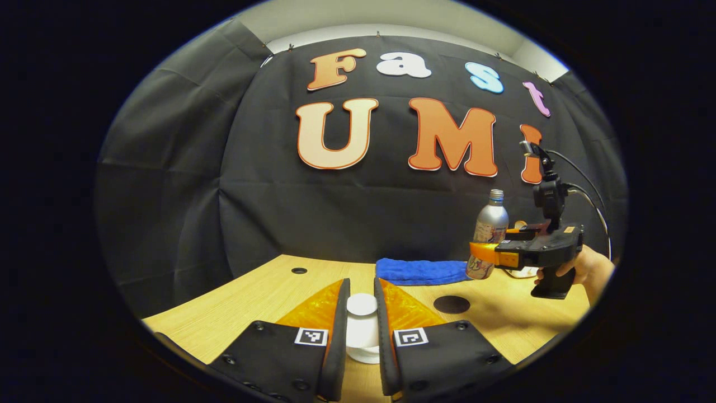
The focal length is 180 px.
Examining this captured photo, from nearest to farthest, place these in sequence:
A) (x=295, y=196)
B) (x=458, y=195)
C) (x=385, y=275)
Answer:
(x=385, y=275)
(x=458, y=195)
(x=295, y=196)

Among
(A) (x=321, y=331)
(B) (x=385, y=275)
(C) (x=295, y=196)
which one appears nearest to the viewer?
(A) (x=321, y=331)

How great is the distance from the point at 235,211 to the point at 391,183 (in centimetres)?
63.7

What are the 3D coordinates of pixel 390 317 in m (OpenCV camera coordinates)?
(0.018, 0.075, 0.084)

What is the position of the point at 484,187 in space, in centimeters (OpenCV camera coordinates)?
(48.2, -7.5, 56.2)

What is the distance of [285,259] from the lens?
2.142ft

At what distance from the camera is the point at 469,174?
0.562m

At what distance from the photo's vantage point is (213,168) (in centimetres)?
52.6

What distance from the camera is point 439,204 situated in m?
0.599

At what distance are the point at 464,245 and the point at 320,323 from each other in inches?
27.64

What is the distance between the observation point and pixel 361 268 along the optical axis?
0.627 meters

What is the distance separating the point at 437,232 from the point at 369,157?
0.397 metres

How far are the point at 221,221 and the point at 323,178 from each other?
49.2cm

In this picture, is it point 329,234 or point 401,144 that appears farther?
point 329,234

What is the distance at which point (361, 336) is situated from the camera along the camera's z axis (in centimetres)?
7.3

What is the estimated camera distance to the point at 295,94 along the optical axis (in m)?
0.614

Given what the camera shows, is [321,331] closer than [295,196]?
Yes

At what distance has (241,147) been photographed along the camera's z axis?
1.980 feet

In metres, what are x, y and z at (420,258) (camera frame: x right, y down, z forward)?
(0.244, 0.239, 0.642)

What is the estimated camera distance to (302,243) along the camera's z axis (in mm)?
688

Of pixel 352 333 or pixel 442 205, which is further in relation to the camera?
pixel 442 205

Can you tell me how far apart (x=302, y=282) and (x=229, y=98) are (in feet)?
2.982

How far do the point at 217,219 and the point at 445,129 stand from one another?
3.208 ft
